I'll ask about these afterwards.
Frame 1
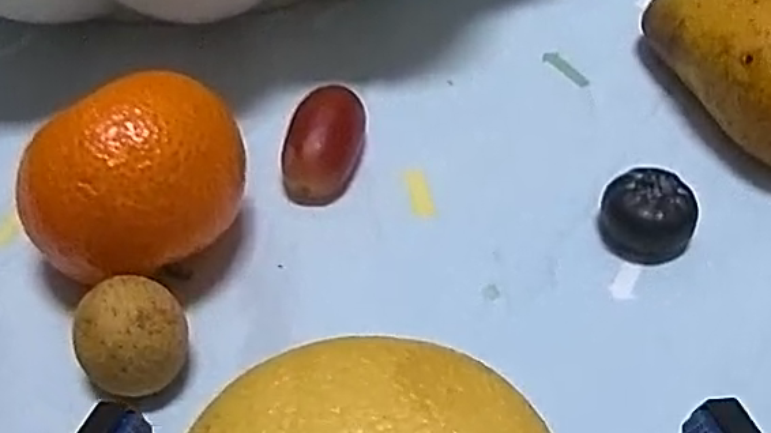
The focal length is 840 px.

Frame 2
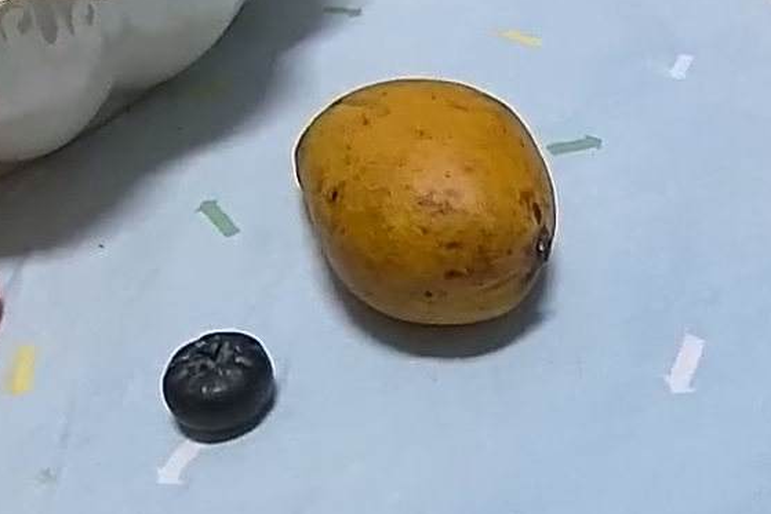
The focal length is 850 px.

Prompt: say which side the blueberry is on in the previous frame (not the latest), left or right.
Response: right

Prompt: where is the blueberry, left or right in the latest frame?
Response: left

